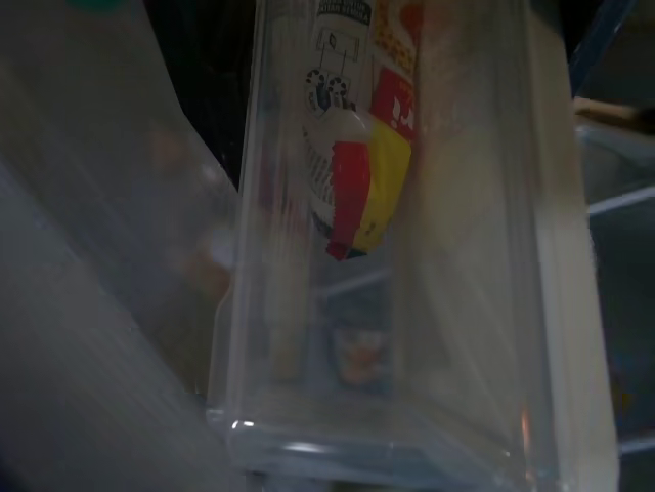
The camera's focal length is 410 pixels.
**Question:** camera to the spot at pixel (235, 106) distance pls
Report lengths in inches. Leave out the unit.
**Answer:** 3

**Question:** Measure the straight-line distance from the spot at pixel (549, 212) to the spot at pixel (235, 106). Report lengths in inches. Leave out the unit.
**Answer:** 2

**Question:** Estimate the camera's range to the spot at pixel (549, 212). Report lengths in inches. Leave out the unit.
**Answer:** 2

